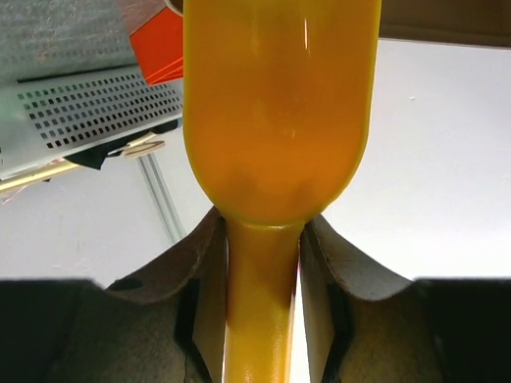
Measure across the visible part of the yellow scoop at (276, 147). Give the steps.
Actual size ≈ 4.9 cm
Endpoints: (186, 147), (364, 147)
Size in pixels = 364 − 186 = 178 px
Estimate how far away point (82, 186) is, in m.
0.751
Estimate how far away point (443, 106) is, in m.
0.560
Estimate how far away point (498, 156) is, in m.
0.546
